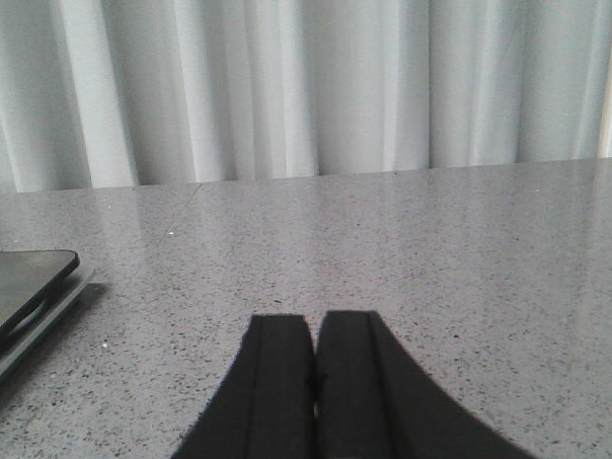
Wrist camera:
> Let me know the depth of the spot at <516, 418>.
approximately 25.3 centimeters
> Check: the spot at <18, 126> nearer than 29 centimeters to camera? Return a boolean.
false
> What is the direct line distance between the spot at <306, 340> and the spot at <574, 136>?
approximately 74.4 centimeters
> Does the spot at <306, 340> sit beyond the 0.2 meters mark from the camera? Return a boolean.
false
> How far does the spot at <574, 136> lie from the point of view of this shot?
approximately 71.5 centimeters
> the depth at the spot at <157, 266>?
approximately 44.1 centimeters
